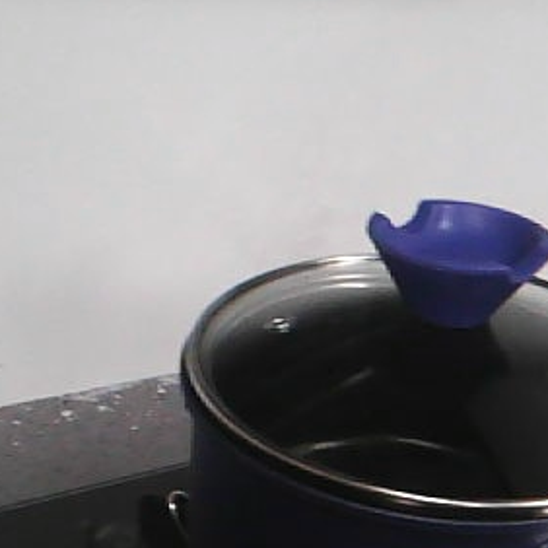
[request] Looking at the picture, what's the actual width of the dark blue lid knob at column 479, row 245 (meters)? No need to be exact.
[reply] Roughly 0.05 m.
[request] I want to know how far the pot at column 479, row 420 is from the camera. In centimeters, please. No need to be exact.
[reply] 30 cm from the camera.
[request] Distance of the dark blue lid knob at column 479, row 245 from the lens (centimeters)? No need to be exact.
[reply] Maybe 32 cm.
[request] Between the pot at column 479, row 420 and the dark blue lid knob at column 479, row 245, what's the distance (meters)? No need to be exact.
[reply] It's about 0.06 m.
